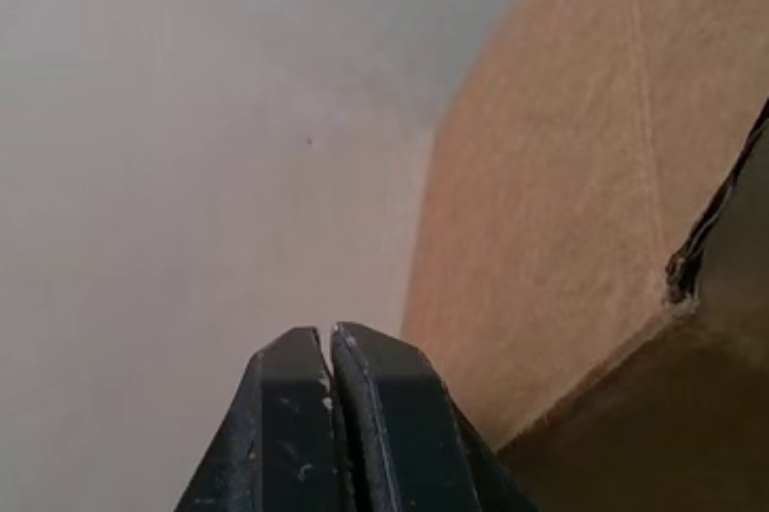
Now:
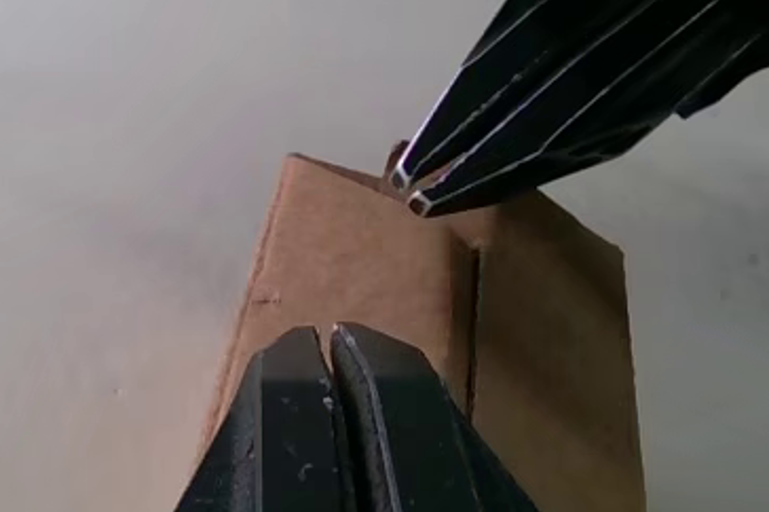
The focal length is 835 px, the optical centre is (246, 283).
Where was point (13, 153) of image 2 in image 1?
out of view
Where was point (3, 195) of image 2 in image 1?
out of view
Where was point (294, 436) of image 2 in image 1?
on the gripper
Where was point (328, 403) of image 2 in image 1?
on the gripper
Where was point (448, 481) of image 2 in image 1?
on the gripper
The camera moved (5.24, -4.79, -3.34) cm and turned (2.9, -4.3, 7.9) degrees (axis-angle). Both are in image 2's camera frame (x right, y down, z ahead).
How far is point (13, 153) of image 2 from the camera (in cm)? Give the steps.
Same point in image 1: out of view, so can't triangulate
Estimated depth ≈ 22.3 cm
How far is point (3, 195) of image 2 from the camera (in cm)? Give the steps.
Same point in image 1: out of view, so can't triangulate
Estimated depth ≈ 21.3 cm
